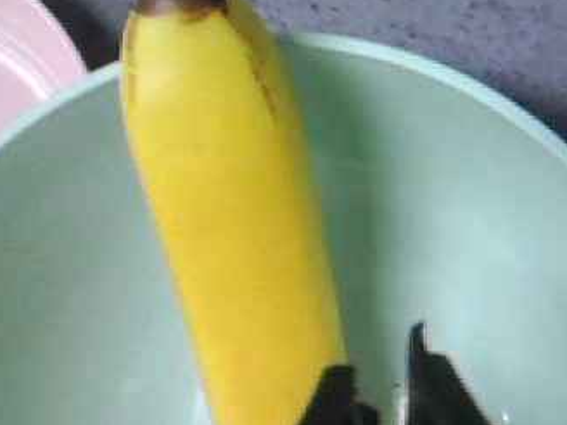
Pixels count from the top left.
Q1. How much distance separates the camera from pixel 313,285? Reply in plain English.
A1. The z-distance from the camera to pixel 313,285 is 8.2 in.

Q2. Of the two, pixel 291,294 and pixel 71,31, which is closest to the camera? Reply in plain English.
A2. When pixel 291,294 and pixel 71,31 are compared by distance to the camera, the closer is pixel 291,294.

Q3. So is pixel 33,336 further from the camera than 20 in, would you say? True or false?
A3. False

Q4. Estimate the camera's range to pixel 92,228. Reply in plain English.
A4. From the viewpoint of this photo, pixel 92,228 is 9.7 in away.

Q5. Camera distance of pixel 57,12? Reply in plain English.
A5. The estimated depth of pixel 57,12 from the camera is 12.9 in.

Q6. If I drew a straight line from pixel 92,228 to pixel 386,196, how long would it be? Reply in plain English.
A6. Between pixel 92,228 and pixel 386,196, the distance is 3.3 in.

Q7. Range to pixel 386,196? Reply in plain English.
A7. The camera is separated from pixel 386,196 by 9.7 in.

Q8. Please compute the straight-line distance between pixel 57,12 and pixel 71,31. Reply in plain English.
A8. The direct distance between pixel 57,12 and pixel 71,31 works out to 0.4 in.

